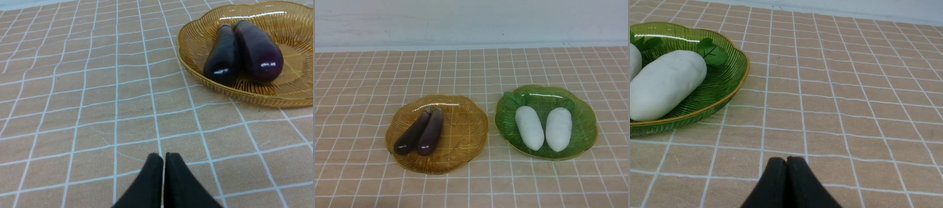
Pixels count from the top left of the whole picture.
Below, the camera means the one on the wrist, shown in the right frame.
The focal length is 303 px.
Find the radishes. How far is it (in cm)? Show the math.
Pixel: (639, 78)
Opposite edges: (655, 59), (687, 96)
Size in pixels = sqrt((687 - 655)**2 + (96 - 59)**2) = 49 px
True size ~ 5.7 cm
Depth = focal length * true size / size in pixels = 303 * 5.7 / 49 = 35.2 cm
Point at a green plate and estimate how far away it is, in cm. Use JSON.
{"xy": [717, 85], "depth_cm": 40.7}
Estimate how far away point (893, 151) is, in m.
0.354
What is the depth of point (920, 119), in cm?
41.5
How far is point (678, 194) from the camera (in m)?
0.274
